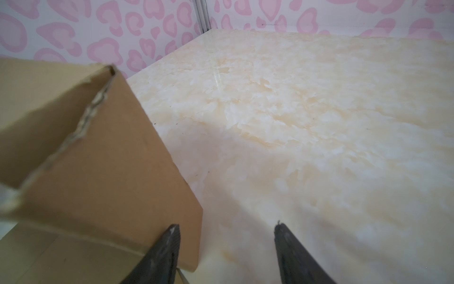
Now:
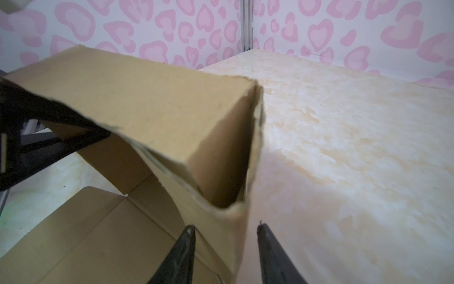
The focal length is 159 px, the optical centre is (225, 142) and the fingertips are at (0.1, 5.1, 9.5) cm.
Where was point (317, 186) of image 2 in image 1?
[269, 150]
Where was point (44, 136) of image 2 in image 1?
out of view
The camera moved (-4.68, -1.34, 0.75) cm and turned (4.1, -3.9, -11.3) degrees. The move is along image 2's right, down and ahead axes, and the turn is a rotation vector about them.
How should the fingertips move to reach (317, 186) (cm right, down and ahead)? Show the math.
Same point in image 1: (269, 150)
Lens distortion: small
Corrected for the turn = (269, 150) rotated by (-4.1, 3.9, 11.3) degrees = (278, 172)
Parallax in x = 278 - 317 = -39 px
Pixels from centre = 278 - 225 = 53 px
Depth = (focal length * move right - pixels from centre * move ahead) / parallax = (159 * (-4.68) - 53 * 0.75) / (-39) = (-744.12 - 39.75) / (-39) = -783.87 / (-39) = 20.1 cm
Right of the camera: about 11.7 cm
Down from the camera: about 5.1 cm
Offset = (right, down, depth) - fingertips = (11.7, 5.1, 20.1) - (0.1, 5.1, 9.5) = (11.6, 0.0, 10.6) cm
Between the fingers? no
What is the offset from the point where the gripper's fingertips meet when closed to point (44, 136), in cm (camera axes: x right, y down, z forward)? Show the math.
Same point in image 1: out of view, so can't triangulate
Depth: about 13.5 cm
Right of the camera = (x - centre x) * depth / focal length = (44 - 225) * 13.5 / 159 = -15.4 cm
Down from the camera = (y - centre y) * depth / focal length = (136 - 142) * 13.5 / 159 = -0.5 cm
Offset = (right, down, depth) - fingertips = (-15.4, -0.5, 13.5) - (0.1, 5.1, 9.5) = (-15.5, -5.6, 4.0) cm
Between the fingers? no
